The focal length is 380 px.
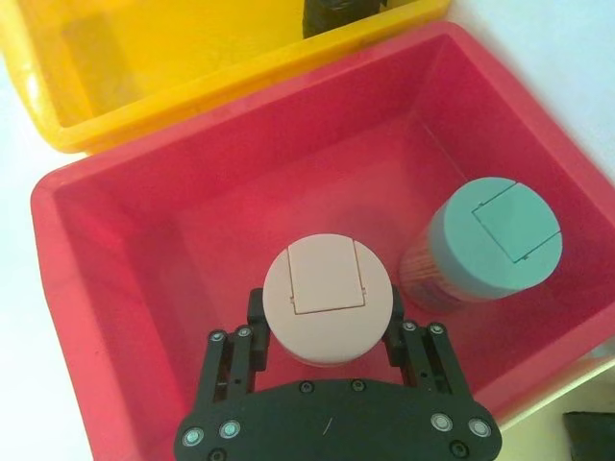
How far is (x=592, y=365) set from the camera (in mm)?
144

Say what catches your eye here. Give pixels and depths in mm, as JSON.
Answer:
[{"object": "pink-lidded can", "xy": [327, 293], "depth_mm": 149}, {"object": "teal-lidded can", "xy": [500, 235], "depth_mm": 151}]

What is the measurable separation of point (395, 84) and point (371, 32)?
35mm

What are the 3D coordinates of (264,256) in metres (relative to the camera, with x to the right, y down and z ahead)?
(-0.027, 0.016, 0.229)

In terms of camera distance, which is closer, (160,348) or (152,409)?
(152,409)

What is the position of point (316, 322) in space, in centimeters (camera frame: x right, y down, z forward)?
(0.3, 3.6, 14.5)

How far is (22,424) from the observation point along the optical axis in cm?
19.7

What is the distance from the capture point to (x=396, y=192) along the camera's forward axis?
0.247 m

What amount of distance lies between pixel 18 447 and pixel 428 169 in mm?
282

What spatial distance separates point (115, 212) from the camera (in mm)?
202

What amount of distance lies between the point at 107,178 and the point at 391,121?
7.20 inches

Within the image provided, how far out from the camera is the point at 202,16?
29.4cm

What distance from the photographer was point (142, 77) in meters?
0.271

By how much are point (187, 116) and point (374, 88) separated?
0.356 feet

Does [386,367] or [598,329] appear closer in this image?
[598,329]

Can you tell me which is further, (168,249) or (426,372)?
(168,249)

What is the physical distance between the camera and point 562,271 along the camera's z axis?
0.205 meters

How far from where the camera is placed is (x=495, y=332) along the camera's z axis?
0.694 feet
